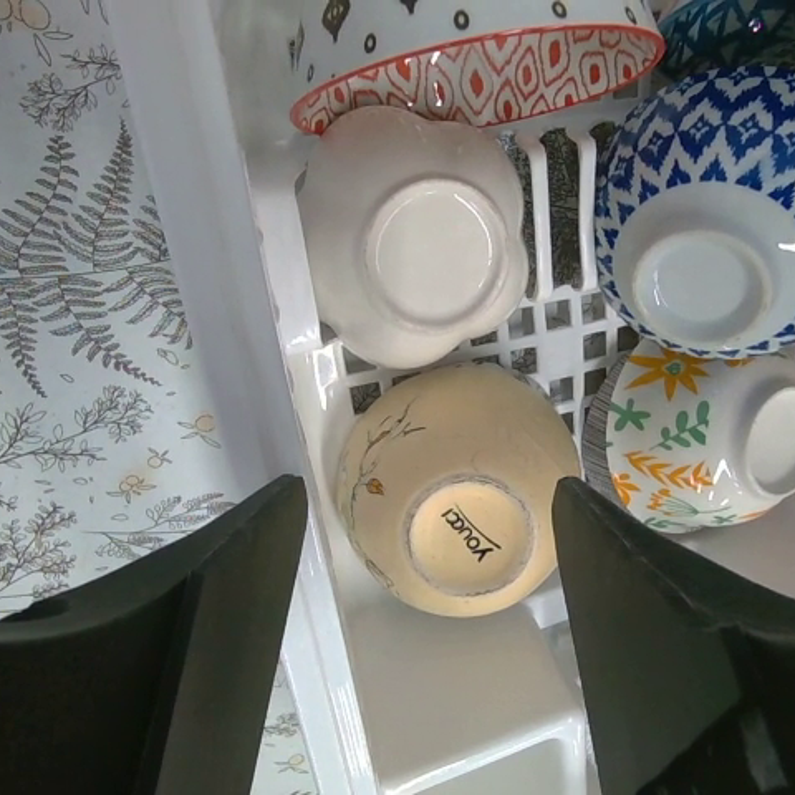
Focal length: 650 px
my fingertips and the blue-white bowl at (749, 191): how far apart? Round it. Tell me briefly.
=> Estimated at 15 centimetres.
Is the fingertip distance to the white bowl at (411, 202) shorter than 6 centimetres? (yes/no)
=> no
